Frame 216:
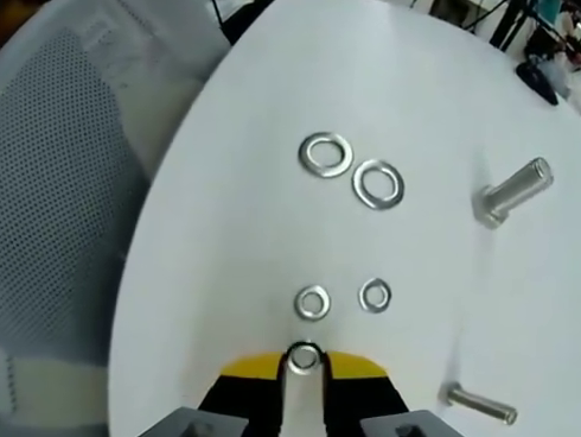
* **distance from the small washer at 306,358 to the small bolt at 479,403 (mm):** 99
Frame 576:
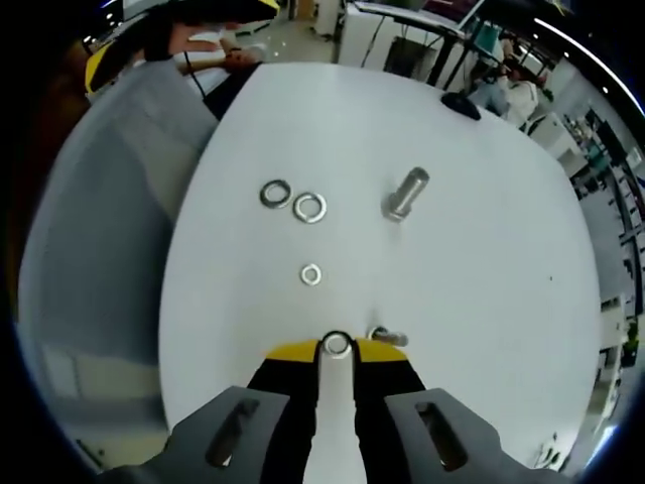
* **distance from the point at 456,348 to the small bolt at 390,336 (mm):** 106
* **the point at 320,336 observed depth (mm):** 174
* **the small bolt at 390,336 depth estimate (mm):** 140
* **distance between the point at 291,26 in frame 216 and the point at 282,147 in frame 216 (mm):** 191
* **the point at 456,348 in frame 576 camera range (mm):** 179
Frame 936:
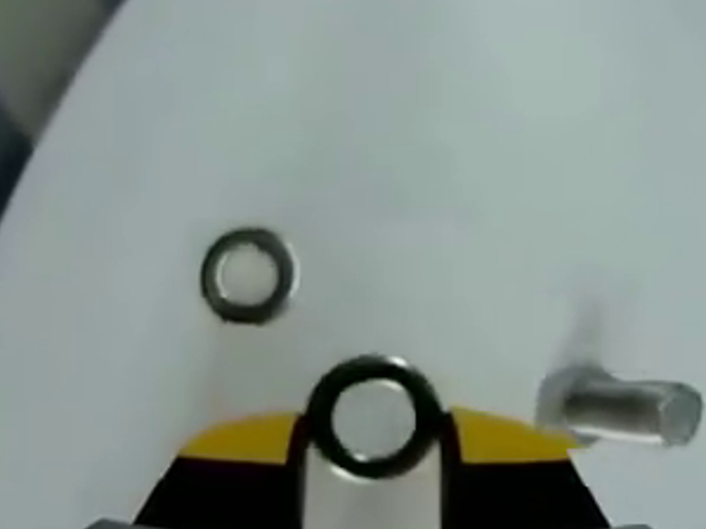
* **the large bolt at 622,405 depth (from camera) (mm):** 123
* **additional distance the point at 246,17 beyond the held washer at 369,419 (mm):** 34
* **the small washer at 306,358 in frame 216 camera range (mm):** 117
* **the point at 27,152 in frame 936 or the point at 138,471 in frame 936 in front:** point at 138,471 in frame 936
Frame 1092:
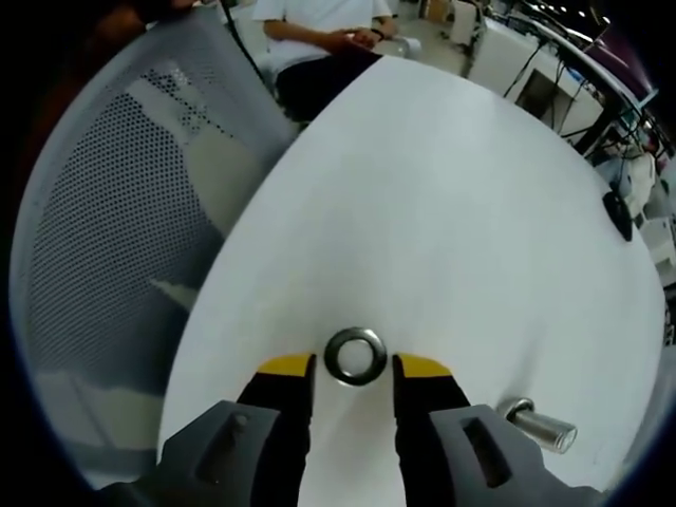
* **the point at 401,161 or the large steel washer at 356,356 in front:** large steel washer at 356,356
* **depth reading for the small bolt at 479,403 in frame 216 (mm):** 72
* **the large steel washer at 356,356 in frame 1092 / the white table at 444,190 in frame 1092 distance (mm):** 130
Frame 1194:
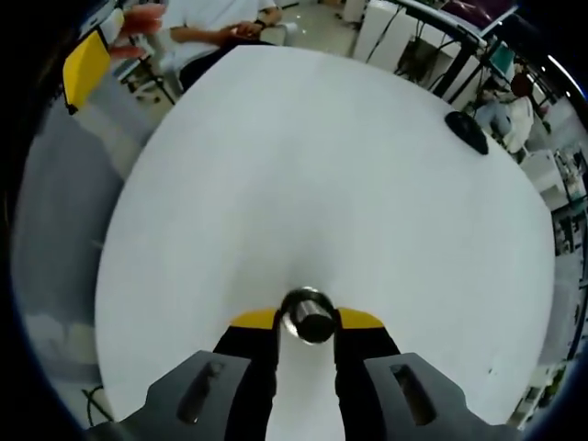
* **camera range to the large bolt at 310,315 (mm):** 84
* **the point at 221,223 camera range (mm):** 157
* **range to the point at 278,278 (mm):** 149
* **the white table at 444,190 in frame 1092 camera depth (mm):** 152
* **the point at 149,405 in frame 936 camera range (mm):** 166
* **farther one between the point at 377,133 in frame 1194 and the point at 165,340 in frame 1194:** point at 377,133 in frame 1194
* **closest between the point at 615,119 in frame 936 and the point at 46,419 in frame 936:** point at 46,419 in frame 936
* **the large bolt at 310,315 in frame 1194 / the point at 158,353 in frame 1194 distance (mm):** 168
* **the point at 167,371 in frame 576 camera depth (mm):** 139
